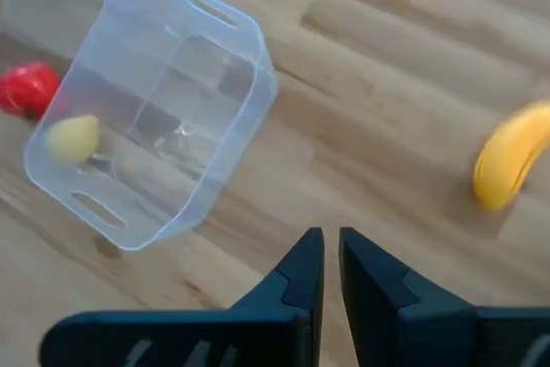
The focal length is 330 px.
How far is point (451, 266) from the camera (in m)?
0.281
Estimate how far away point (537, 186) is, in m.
0.273
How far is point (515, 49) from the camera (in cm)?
28.4
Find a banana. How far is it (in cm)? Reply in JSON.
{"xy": [548, 120], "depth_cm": 25.7}
